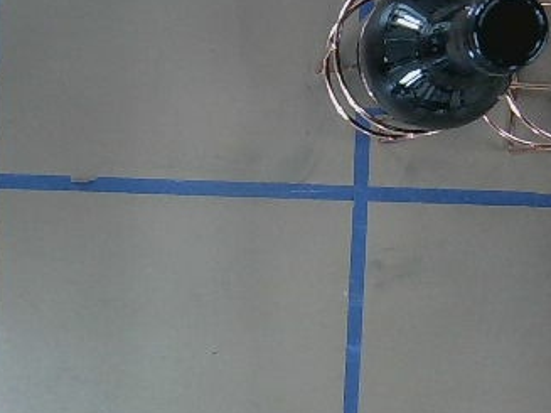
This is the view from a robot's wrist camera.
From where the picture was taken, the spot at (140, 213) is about 512 mm away.
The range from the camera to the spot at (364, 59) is 362 mm.
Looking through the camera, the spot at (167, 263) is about 514 mm away.
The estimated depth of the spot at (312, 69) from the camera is 509 mm.
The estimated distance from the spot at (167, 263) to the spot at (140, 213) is 38 mm.
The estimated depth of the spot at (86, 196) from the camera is 512 mm.
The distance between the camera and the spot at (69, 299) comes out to 514 mm.
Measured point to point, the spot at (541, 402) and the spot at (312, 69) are 270 mm apart.
